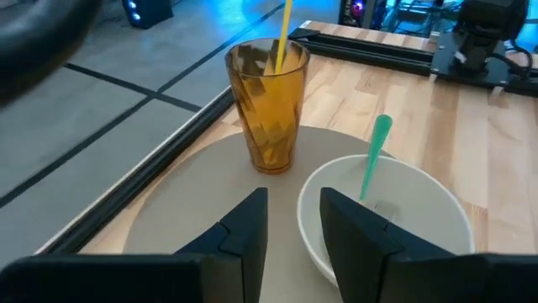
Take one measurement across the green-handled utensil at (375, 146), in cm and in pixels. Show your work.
Real size: about 9.3 cm
Edge pixels: (359, 194), (386, 114)
Size in pixels = sqrt((386 - 359)^2 + (194 - 114)^2) = 84 px
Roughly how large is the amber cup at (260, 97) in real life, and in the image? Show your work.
Real size: about 16.0 cm
Edge pixels: (251, 162), (270, 38)
Size in pixels = sqrt((270 - 251)^2 + (162 - 38)^2) = 125 px
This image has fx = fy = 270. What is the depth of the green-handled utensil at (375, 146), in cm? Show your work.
Distance from the camera = focal length * real size / size in pixels = 270 * 9.3 / 84 = 29.9 cm
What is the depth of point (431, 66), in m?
0.519
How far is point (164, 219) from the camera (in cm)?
33.8
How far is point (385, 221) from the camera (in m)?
0.075
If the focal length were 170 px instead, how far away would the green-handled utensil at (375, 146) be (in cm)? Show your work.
Distance from the camera = focal length * real size / size in pixels = 170 * 9.3 / 84 = 18.8 cm
